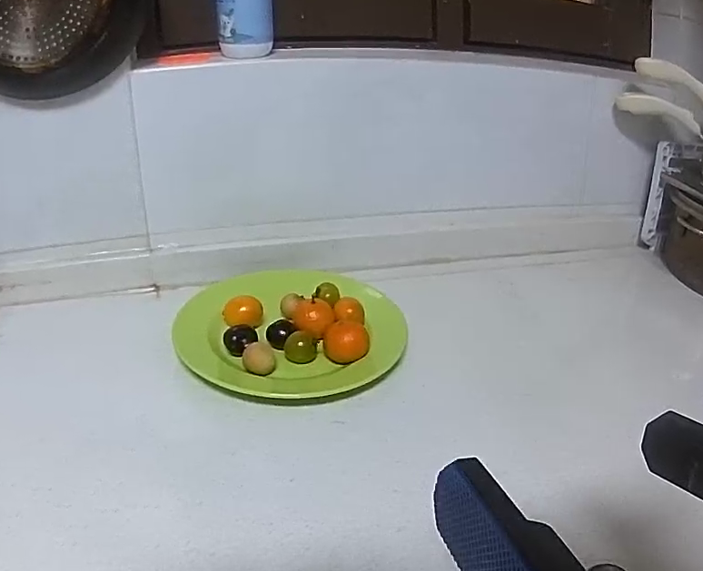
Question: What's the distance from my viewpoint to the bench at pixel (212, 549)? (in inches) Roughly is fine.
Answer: 12 inches

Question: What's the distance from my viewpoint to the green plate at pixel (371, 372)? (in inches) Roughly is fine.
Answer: 18 inches

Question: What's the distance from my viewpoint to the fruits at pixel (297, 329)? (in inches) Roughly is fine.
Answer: 20 inches

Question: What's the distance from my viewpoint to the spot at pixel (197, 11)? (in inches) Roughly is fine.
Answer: 22 inches

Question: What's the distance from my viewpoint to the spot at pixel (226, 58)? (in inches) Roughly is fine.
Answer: 21 inches

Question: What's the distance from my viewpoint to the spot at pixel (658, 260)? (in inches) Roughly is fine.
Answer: 30 inches

